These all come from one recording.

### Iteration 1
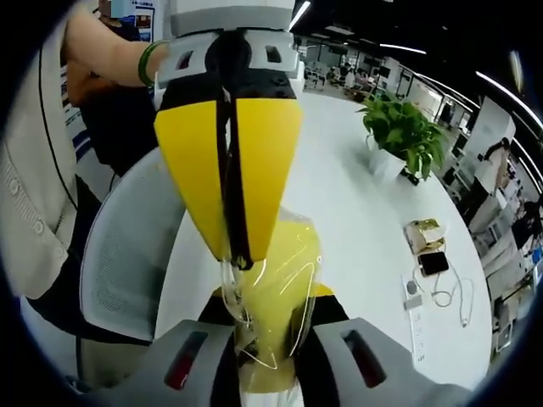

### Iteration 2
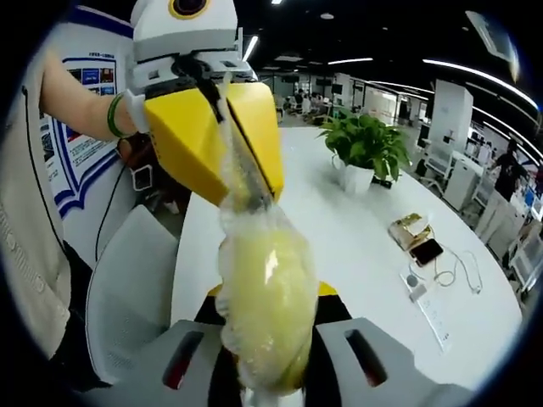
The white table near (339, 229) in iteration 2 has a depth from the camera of 530 millimetres.
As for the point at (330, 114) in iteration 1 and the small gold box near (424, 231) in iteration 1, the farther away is the point at (330, 114) in iteration 1.
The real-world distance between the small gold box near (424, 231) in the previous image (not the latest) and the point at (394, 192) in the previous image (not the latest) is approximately 232 millimetres.
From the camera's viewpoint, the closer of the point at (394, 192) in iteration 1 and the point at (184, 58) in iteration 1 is the point at (184, 58) in iteration 1.
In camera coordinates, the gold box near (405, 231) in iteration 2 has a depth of 430 millimetres.
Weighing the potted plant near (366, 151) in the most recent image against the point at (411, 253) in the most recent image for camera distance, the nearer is the point at (411, 253) in the most recent image.
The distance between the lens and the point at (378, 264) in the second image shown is 407 millimetres.
